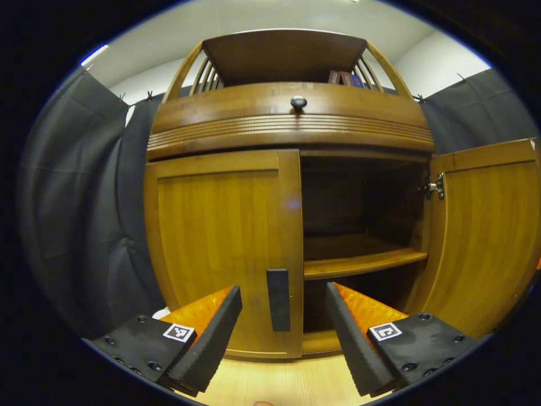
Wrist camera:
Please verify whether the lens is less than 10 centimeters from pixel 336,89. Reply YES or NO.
NO

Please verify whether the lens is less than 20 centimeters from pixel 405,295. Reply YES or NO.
NO

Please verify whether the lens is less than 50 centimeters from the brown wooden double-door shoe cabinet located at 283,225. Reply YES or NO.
YES

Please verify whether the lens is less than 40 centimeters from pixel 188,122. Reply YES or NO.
YES

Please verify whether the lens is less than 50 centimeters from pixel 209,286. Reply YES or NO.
YES

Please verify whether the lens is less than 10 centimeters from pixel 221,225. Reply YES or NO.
NO

